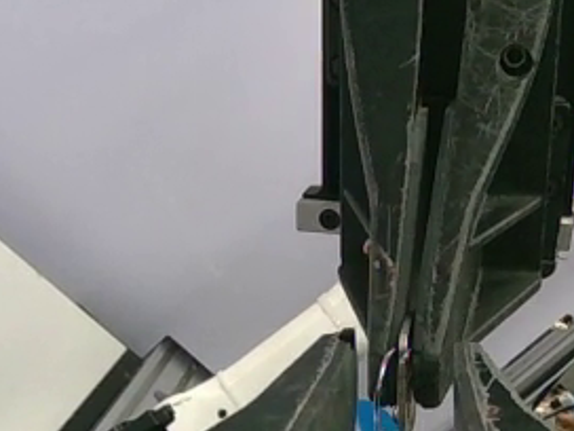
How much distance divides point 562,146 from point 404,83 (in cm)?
5.7

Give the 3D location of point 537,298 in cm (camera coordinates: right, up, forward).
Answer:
(26.0, -8.6, 83.4)

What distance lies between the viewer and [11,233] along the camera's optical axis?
0.926m

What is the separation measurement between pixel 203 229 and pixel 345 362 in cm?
75.4

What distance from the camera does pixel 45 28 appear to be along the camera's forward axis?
851 millimetres

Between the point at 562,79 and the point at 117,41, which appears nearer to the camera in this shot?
the point at 562,79

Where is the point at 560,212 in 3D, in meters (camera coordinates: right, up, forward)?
(0.075, 0.001, 0.220)

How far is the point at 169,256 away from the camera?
2.951 ft

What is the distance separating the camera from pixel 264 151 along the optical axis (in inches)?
33.17

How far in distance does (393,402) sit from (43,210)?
804 millimetres

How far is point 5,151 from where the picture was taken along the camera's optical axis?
0.899 m

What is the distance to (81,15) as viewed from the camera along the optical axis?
840 millimetres

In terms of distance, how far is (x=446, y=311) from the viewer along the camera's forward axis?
16.1 centimetres

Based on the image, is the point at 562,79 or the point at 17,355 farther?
the point at 17,355

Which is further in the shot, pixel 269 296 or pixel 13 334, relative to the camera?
pixel 269 296

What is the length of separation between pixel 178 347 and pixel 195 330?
0.028 meters

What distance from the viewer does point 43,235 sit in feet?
3.019
